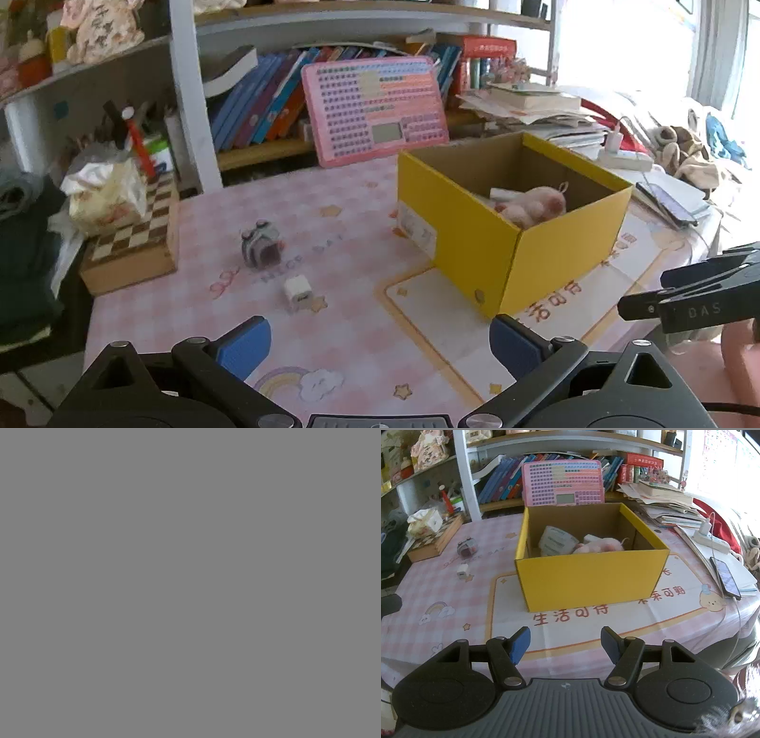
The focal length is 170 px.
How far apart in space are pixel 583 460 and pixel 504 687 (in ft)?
2.516

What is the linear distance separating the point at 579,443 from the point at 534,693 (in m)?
0.950

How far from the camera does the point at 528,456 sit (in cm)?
57.4

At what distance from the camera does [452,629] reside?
0.287 meters

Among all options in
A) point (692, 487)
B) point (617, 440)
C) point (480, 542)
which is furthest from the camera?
point (692, 487)

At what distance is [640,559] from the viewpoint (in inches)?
9.93

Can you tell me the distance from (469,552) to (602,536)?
14.52 inches

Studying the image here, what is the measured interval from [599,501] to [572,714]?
736 mm

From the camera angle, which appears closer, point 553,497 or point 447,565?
point 447,565

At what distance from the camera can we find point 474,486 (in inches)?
22.98

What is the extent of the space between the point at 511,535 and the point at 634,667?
0.536m

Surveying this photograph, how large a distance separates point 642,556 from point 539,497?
522 mm

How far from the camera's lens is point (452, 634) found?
0.279m

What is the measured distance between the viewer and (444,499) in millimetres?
571

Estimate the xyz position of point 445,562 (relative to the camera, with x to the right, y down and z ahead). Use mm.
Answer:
(-357, -76, 444)

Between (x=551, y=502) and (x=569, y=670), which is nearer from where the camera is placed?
(x=569, y=670)

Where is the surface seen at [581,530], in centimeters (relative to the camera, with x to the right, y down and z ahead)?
(4.5, -14.7, 43.9)

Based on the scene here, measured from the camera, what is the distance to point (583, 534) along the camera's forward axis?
1.466 ft

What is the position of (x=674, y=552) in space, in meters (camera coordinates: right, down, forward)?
(0.331, -0.105, 0.449)

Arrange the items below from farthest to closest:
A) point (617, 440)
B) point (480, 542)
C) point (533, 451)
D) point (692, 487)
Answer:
1. point (692, 487)
2. point (533, 451)
3. point (617, 440)
4. point (480, 542)

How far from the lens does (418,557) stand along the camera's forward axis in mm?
453

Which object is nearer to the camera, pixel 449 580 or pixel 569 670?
pixel 569 670

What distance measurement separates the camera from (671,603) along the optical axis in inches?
12.58
